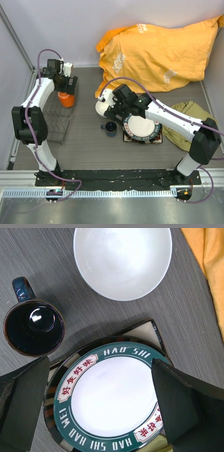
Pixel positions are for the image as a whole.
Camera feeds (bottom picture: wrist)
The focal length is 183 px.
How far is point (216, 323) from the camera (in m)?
0.338
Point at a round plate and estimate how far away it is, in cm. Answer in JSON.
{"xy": [114, 396], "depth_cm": 30.0}
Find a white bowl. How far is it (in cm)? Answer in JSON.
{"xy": [123, 260], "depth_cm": 26.0}
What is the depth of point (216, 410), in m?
0.064
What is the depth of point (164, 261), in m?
0.224
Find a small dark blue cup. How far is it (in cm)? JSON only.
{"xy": [34, 328], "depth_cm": 24.8}
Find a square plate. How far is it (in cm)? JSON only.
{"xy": [151, 328], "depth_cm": 29.0}
